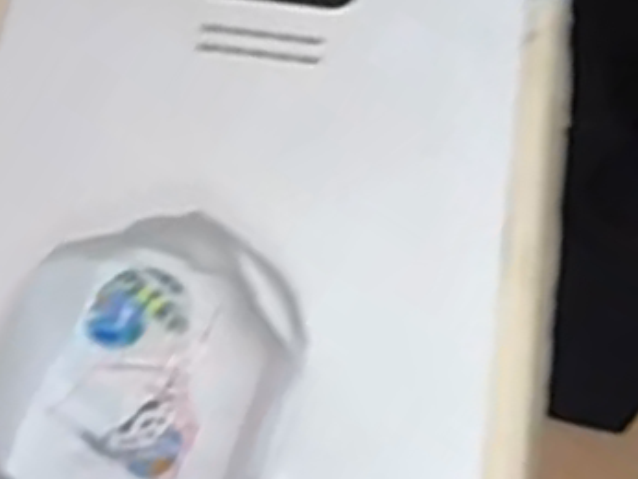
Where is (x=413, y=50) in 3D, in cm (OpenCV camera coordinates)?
(6.3, -12.6, 73.3)

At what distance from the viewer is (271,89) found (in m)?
0.723

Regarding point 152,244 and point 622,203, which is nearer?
point 152,244

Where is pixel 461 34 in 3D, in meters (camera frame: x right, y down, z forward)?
(0.094, -0.137, 0.735)

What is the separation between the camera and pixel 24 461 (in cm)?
60.5

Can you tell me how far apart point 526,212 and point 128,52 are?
279 mm

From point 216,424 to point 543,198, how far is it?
25.7 cm

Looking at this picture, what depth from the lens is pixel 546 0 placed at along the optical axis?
2.487ft

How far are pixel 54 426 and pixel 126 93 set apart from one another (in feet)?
0.741

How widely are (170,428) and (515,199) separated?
0.259m

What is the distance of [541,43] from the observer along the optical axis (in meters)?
0.737

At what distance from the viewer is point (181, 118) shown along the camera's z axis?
28.10 inches

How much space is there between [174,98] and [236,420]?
226mm

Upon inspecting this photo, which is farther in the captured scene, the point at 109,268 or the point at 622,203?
the point at 622,203

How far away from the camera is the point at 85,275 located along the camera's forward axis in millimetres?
655

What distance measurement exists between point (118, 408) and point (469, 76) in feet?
1.036

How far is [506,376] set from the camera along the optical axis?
2.082 feet

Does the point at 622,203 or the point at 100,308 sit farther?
the point at 622,203

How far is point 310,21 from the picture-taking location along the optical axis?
74.4cm

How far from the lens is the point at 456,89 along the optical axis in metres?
0.728

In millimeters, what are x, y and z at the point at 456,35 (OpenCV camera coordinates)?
(91, -136, 735)
